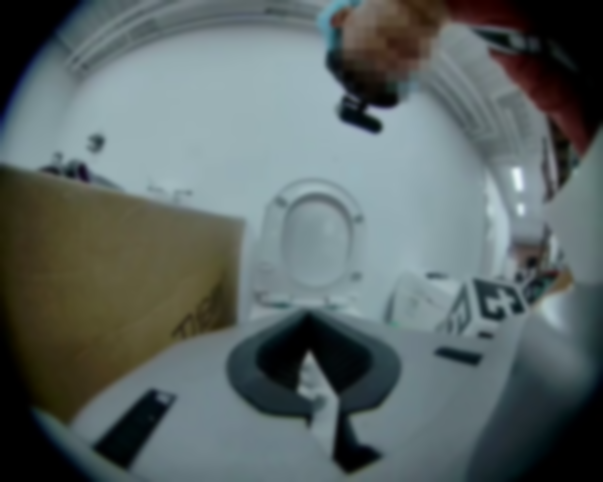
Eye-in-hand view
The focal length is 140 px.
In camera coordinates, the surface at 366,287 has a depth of 30.1 inches.
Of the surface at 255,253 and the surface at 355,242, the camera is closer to the surface at 355,242.
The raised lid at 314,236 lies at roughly 17.5 inches from the camera.
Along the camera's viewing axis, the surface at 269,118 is 22.3 inches out.
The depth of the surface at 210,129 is 20.0 inches.
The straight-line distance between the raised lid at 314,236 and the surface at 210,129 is 28.2 inches.
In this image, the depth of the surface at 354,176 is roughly 26.9 inches.
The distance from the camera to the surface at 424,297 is 21.7 inches.
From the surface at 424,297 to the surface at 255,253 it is 33.5 inches.
